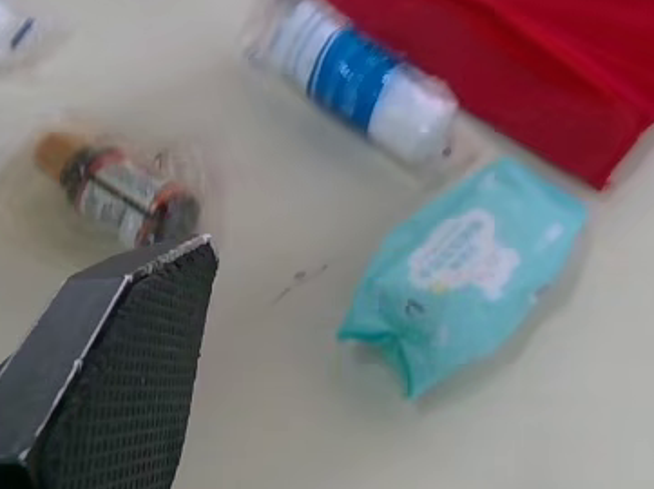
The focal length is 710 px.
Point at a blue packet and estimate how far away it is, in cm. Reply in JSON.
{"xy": [457, 278], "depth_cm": 23.0}
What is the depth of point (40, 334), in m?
0.069
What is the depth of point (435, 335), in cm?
22.2
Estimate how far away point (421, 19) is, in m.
0.325
